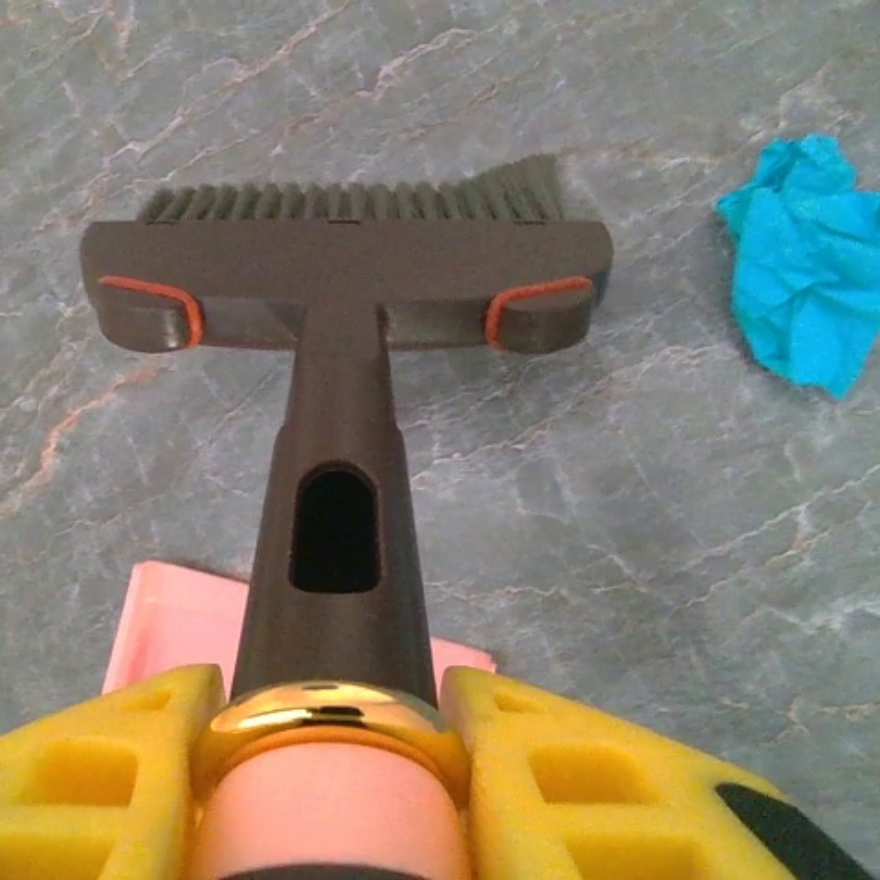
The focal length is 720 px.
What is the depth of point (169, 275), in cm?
18.1
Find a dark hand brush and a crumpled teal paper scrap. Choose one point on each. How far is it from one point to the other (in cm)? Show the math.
Dark hand brush: pixel (349, 275), depth ~ 17.9 cm
Crumpled teal paper scrap: pixel (816, 257), depth ~ 19.8 cm
Gap across the image ~ 13.1 cm
Depth gap = 19.8 - 17.9 = 1.9 cm
Distance = sqrt(gap across the image**2 + depth gap**2) = sqrt(13.1**2 + 1.9**2) = 13.2 cm
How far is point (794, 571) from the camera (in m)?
0.215
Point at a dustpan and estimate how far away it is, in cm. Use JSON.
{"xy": [175, 633], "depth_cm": 29.2}
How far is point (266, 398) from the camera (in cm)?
28.7
